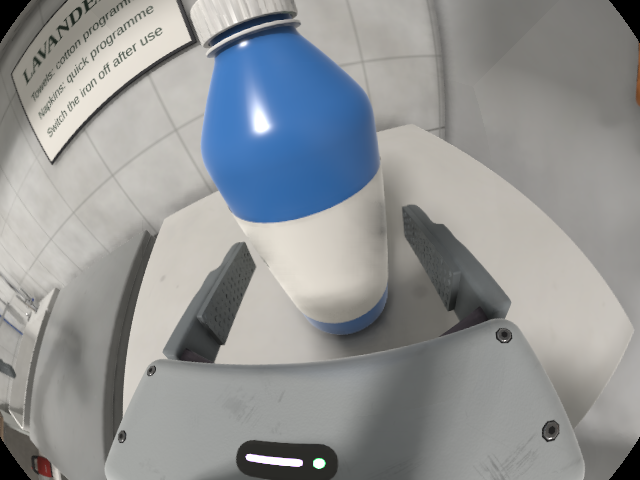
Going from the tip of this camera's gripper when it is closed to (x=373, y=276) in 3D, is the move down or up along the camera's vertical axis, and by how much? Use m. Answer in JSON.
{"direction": "down", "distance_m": 0.022}

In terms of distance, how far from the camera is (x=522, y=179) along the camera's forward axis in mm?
319

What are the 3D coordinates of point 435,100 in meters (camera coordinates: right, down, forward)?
(0.289, -0.349, 0.440)

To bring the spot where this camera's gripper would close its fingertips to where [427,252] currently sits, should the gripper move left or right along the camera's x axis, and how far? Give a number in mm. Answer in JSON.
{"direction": "right", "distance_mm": 49}

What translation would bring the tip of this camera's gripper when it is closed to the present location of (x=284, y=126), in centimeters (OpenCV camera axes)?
(-1.3, -3.3, -8.6)

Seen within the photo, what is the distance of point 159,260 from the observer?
32.1 cm

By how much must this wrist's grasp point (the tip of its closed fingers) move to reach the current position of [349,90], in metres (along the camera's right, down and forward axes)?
(0.008, -0.051, -0.080)

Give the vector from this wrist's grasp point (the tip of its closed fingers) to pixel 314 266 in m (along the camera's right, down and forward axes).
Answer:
(-0.005, 0.013, -0.043)

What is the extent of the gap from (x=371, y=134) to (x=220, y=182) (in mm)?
60

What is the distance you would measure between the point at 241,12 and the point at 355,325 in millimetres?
188

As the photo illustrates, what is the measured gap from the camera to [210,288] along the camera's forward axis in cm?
10.5

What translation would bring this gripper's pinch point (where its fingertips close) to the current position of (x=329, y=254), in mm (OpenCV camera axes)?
(2, 7, -48)

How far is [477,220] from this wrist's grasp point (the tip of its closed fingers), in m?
0.194

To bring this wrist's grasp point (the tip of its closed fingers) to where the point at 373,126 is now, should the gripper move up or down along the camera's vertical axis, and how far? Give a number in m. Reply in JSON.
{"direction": "up", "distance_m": 0.044}

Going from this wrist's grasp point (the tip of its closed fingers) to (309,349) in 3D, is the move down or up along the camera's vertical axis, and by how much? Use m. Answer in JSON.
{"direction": "down", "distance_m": 0.093}

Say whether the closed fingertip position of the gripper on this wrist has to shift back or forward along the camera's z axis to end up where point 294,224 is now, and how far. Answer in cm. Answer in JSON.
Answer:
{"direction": "back", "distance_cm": 6.2}

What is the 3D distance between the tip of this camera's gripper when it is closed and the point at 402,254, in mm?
108

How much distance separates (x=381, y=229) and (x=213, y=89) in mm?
99

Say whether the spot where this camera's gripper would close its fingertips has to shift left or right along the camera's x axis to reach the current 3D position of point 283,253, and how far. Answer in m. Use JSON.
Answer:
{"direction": "left", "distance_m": 0.019}

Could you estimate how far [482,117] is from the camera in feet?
1.165
